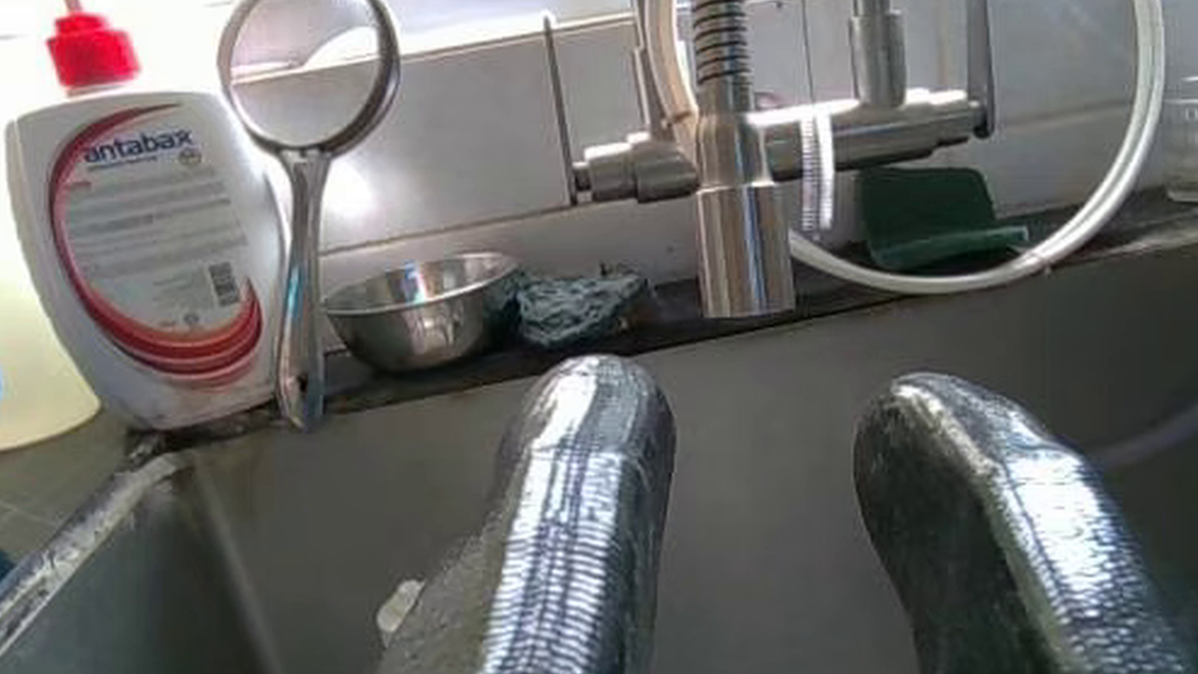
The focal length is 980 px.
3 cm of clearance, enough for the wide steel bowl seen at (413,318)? no
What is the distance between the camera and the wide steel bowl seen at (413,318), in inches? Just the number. 16.0
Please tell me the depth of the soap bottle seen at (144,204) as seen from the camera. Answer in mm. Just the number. 381
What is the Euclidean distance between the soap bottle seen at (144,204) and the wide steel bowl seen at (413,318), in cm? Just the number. 11.1
